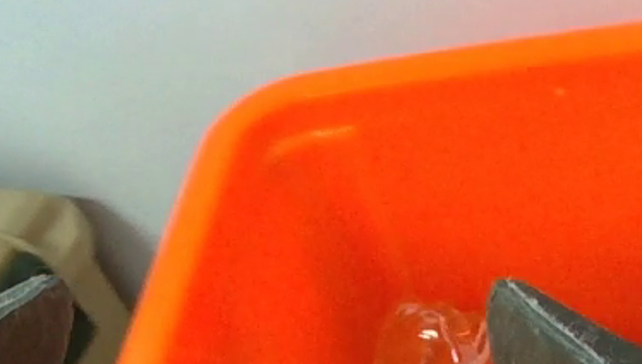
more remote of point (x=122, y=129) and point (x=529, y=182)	Point (x=122, y=129).
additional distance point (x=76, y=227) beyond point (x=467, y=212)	11 inches.
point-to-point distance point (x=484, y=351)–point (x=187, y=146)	12 inches.
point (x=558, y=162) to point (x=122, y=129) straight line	14 inches.
